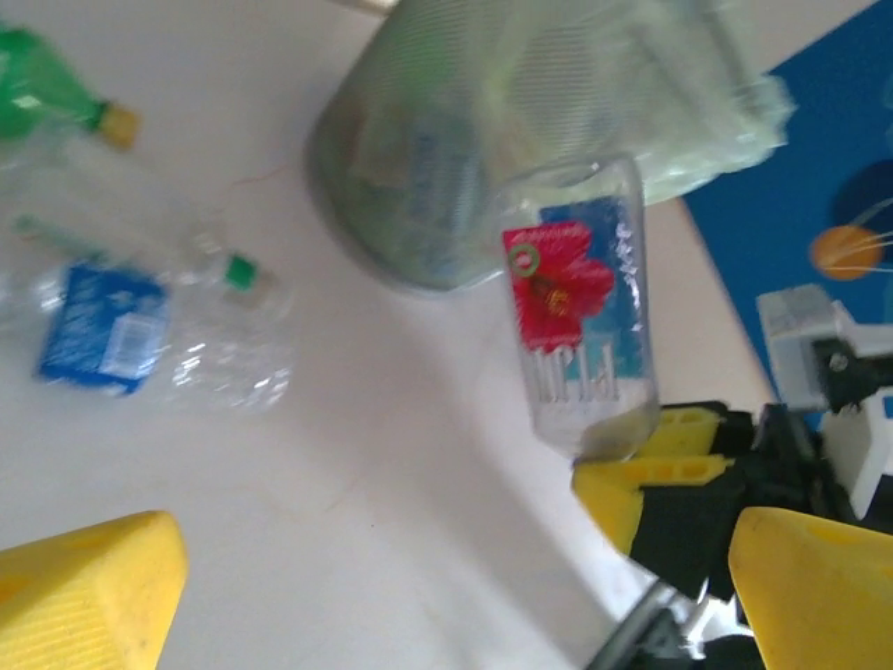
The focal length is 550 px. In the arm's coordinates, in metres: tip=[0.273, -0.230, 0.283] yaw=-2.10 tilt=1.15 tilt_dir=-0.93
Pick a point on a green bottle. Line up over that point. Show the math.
Green bottle: pixel (38, 84)
Where the gripper would land: (95, 621)
Offset right in the image ≈ -0.115 m
Offset up in the image ≈ 0.246 m
Image right, in the arm's axes = (cos(yaw), sin(yaw)) = (cos(-2.10), sin(-2.10)) = (-0.505, -0.863)
Image up, in the arm's axes = (-sin(yaw), cos(yaw)) = (0.863, -0.505)
Move = offset right * image right + offset up * image up = -0.115 * (-0.505, -0.863) + 0.246 * (0.863, -0.505) = (0.270, -0.025) m
New position = tip + move = (0.273, -0.230) + (0.270, -0.025) = (0.543, -0.255) m
Length of the move = sqrt(0.270^2 + (-0.025)^2) = 0.271 m
Lined up already (within 0.02 m)? 0.271 >= 0.02, so no
